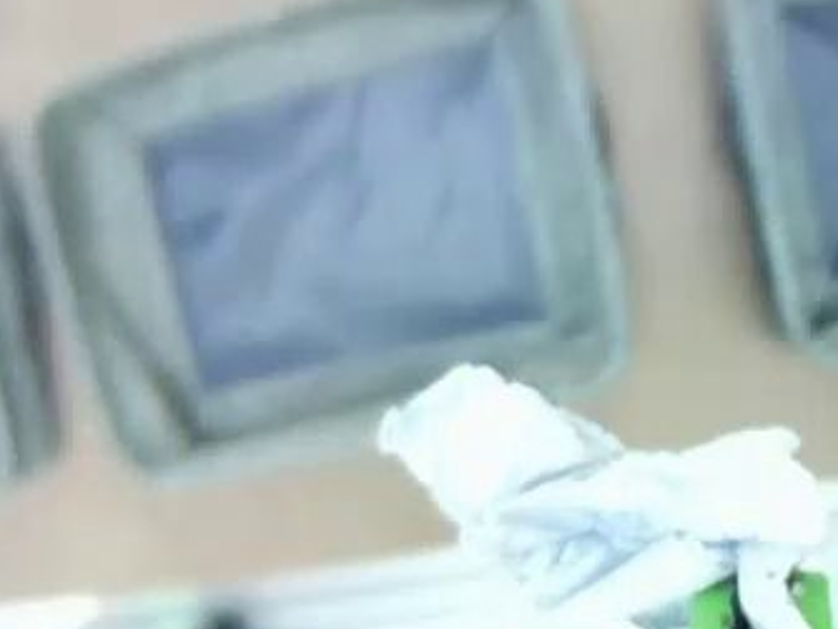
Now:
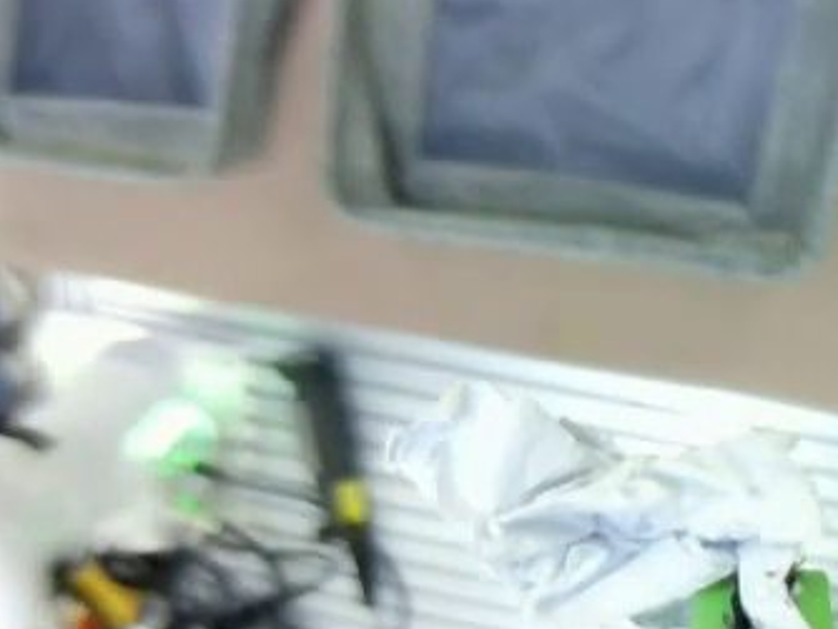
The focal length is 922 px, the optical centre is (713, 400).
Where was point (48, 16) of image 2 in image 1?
out of view
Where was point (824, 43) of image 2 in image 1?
[555, 124]
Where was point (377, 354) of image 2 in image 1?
[271, 603]
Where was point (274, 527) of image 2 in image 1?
out of view
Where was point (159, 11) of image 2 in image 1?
out of view
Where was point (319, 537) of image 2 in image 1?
out of view
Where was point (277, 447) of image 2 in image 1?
out of view
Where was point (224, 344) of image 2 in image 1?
out of view
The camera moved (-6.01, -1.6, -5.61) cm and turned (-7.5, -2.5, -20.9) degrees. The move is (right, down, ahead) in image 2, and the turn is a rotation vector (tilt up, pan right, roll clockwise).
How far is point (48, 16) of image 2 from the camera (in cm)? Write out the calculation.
In image 1: out of view, so can't triangulate
Depth by eye ≈ 49.4 cm
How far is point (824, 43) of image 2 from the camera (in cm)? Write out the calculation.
In image 1: (555, 124)
Lens distortion: too large to triangulate
Depth by eye ≈ 50.6 cm
